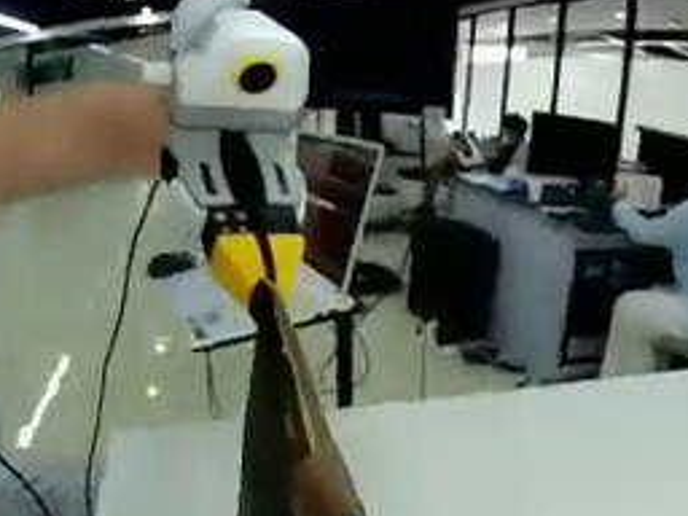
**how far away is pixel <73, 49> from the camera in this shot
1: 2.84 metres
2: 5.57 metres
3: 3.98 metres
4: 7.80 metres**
2

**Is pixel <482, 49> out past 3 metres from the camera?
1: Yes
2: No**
1

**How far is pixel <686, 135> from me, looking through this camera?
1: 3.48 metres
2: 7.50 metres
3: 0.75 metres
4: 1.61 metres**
1

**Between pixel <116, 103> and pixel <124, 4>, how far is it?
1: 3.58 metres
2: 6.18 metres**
2

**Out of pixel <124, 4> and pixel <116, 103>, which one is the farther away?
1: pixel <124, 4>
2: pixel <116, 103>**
1

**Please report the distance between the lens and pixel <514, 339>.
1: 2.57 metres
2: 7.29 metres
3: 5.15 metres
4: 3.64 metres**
1

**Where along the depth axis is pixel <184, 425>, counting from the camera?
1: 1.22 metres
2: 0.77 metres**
2

